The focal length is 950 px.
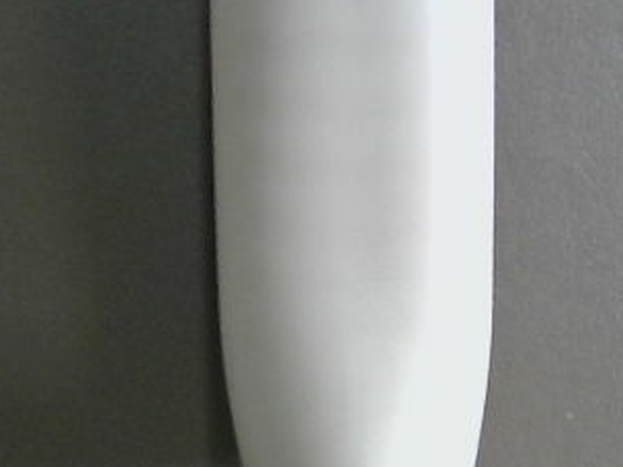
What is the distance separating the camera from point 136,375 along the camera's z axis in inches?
7.52

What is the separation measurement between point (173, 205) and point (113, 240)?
14 millimetres

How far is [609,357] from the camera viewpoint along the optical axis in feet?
0.639

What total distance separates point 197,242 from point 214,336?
19 millimetres

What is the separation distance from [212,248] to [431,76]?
0.075 meters

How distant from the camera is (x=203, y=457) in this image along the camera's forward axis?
191mm

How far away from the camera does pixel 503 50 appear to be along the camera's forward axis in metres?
0.194

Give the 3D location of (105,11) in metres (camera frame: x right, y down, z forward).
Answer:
(-0.042, -0.045, 0.191)

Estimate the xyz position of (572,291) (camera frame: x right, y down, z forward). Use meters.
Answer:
(0.053, 0.012, 0.194)

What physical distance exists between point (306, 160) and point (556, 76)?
8.6 cm

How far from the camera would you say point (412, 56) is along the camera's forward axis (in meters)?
0.130

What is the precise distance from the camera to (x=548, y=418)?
7.64 inches

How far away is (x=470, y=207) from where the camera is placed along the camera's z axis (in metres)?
0.133

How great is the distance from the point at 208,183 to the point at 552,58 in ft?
0.242

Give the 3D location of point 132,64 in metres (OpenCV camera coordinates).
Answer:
(-0.036, -0.034, 0.191)

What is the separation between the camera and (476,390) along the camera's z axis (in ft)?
0.434

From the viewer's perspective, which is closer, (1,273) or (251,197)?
(251,197)

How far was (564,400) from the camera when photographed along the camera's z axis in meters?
0.194

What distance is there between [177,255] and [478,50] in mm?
80

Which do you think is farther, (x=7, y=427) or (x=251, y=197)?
(x=7, y=427)
